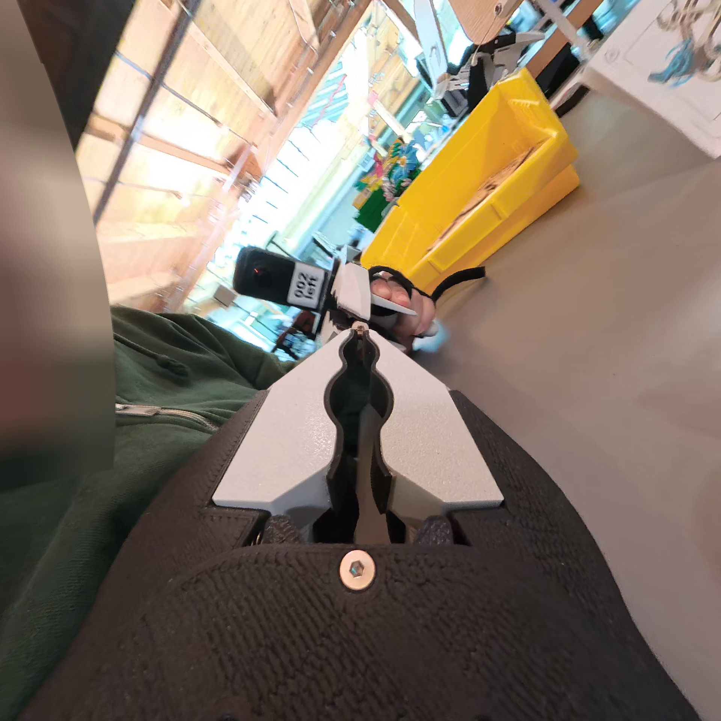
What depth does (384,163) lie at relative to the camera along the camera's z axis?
33.08 inches

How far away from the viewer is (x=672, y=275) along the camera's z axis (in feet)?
0.460

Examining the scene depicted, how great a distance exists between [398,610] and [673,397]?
126 millimetres

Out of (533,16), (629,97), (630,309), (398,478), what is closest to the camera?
(398,478)

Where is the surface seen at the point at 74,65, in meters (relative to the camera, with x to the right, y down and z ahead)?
(-1.546, -1.599, 1.637)

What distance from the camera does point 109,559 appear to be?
5.08 inches

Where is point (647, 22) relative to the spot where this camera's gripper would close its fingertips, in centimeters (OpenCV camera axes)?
(15.4, -16.7, 0.9)

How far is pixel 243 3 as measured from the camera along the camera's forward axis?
3.484 meters

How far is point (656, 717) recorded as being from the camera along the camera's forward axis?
39 millimetres

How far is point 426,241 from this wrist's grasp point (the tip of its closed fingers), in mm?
425

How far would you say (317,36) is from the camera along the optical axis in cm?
458.3

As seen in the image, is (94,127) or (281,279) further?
(94,127)

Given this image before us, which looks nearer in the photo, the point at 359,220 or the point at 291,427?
the point at 291,427

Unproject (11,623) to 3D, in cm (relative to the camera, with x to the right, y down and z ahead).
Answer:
(-12.8, 9.7, 11.1)

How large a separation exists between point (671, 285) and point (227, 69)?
16.892 ft

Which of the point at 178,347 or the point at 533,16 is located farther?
the point at 533,16

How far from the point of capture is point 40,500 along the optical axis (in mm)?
148

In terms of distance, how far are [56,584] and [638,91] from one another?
363mm

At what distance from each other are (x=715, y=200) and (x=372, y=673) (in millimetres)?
234

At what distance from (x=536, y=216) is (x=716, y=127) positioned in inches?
5.09

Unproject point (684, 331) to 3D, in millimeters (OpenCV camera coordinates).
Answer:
(129, -11, 120)

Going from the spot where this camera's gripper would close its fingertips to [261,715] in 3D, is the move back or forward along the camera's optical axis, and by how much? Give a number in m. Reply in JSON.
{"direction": "back", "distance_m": 0.116}

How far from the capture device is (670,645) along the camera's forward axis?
0.075 metres

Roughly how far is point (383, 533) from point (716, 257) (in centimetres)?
21.0

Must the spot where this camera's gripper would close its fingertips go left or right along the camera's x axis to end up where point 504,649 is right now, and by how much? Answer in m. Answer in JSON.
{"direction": "right", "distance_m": 0.020}

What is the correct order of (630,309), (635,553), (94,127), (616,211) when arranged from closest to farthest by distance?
(635,553), (630,309), (616,211), (94,127)

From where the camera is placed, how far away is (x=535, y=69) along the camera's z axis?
575mm
